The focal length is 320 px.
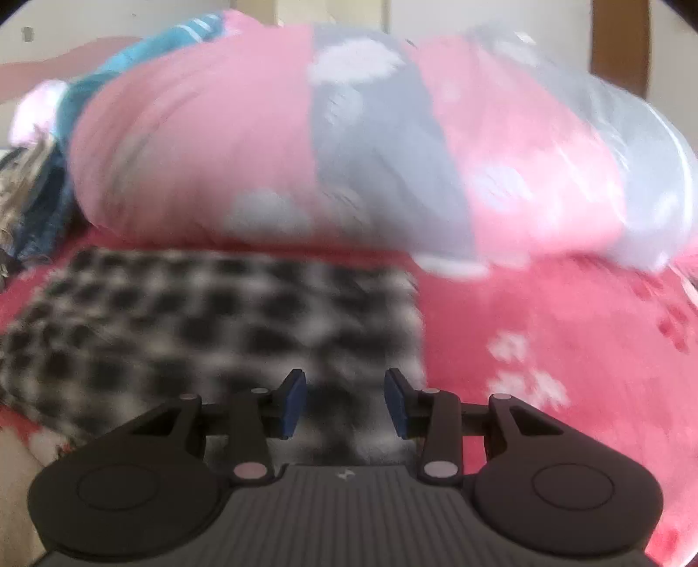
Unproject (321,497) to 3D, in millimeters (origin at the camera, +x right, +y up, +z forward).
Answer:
(-4, -35, 50)

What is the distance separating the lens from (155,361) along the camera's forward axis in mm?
237

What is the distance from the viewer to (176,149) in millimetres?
313

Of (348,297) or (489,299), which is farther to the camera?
(489,299)

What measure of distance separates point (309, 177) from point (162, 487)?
0.304 m

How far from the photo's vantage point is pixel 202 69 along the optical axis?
324 mm

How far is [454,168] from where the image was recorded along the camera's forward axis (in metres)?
0.286

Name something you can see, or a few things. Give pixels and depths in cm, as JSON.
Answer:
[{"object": "plaid garment", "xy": [210, 332], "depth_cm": 26.1}]

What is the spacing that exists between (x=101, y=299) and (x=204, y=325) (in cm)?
16.1

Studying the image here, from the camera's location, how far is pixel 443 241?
12.78 inches

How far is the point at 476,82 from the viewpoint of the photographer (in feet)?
1.086

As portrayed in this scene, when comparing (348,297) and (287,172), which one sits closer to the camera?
(348,297)

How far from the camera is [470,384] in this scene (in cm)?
24.3

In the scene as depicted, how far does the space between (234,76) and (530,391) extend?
1.523 ft

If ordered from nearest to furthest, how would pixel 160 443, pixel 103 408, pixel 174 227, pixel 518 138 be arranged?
1. pixel 160 443
2. pixel 103 408
3. pixel 518 138
4. pixel 174 227

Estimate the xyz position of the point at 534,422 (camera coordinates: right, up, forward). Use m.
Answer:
(0.050, -0.033, 0.072)

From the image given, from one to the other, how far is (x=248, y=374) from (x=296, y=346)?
42 mm

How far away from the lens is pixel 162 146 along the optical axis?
1.028ft
